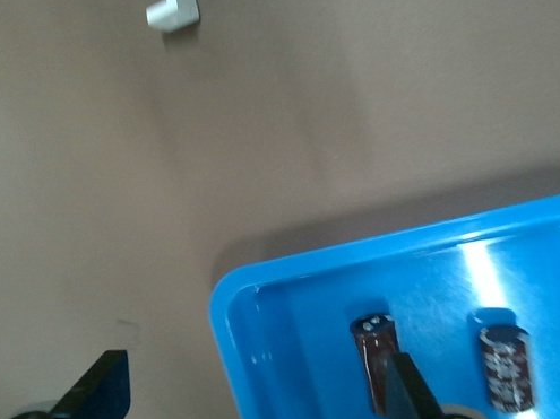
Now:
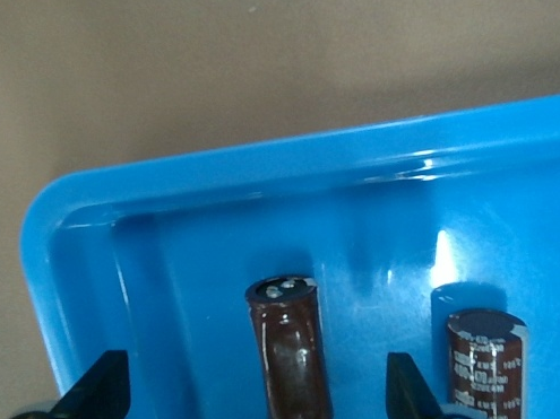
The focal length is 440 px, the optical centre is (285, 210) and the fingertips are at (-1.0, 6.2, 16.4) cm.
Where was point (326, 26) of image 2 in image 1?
[381, 162]
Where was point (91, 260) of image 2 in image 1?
[247, 316]
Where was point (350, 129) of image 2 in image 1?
[403, 231]
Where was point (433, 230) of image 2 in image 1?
[464, 278]
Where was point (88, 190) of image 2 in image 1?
[249, 277]
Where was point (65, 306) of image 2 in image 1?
[237, 346]
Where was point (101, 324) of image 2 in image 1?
[255, 355]
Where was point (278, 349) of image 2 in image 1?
[375, 362]
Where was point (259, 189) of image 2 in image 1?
[351, 266]
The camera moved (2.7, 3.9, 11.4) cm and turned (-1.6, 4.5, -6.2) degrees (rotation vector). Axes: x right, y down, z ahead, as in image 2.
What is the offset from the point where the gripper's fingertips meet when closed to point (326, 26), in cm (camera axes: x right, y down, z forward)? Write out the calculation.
In image 1: (381, 162)
Lens distortion: small
Corrected for the turn = (381, 162) rotated by (1.6, -4.5, 6.2) degrees = (351, 159)
Shift in y = 159 - 26 = 133 px
Pixels from centre = 159 - 210 = -51 px
Depth = (focal length * move down - pixels from centre * move ahead) / shift = (440 * 3.9 - (-51) * 11.4) / 133 = (1716 - (-581.4)) / 133 = 2297.4 / 133 = 17.3 cm
Right of the camera = (x - centre x) * depth / focal length = (326 - 285) * 17.3 / 440 = 1.6 cm
Down from the camera = (y - centre y) * depth / focal length = (26 - 210) * 17.3 / 440 = -7.2 cm
Offset = (right, down, depth) - fingertips = (1.6, -7.2, 17.3) - (-1.0, 6.2, 16.4) = (2.6, -13.4, 0.9) cm
Between the fingers? no
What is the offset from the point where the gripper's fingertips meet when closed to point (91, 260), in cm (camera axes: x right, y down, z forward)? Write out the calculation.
In image 1: (247, 316)
Lens distortion: small
Corrected for the turn = (247, 316) rotated by (1.6, -4.5, 6.2) degrees = (202, 298)
Shift in x = 202 - 91 = 111 px
Pixels from centre = 202 - 285 = -83 px
Depth = (focal length * move right - pixels from centre * move ahead) / shift = (440 * 2.7 - (-83) * 11.4) / 111 = (1188 - (-946.2)) / 111 = 2134.2 / 111 = 19.2 cm
Right of the camera = (x - centre x) * depth / focal length = (91 - 285) * 19.2 / 440 = -8.5 cm
Down from the camera = (y - centre y) * depth / focal length = (260 - 210) * 19.2 / 440 = 2.2 cm
Offset = (right, down, depth) - fingertips = (-8.5, 2.2, 19.2) - (-1.0, 6.2, 16.4) = (-7.5, -4.0, 2.8) cm
Between the fingers? no
